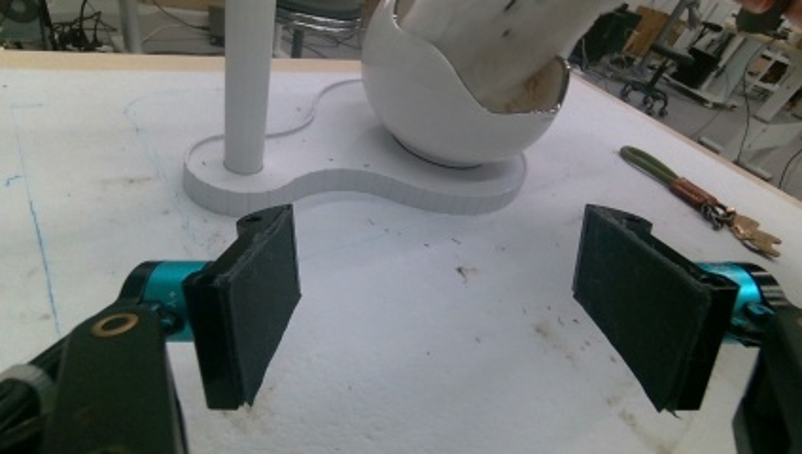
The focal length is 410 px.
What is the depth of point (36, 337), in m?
0.140
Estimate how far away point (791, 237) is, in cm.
40.7
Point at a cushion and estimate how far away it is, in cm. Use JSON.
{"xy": [492, 36], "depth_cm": 22.3}
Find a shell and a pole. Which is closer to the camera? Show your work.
Shell: pixel (445, 104), depth ~ 22.9 cm
Pole: pixel (248, 76), depth ~ 18.9 cm
Comparison: 18.9 < 22.9
Answer: pole
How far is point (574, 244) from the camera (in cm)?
28.1
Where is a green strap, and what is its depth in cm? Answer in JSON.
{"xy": [708, 203], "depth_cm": 37.9}
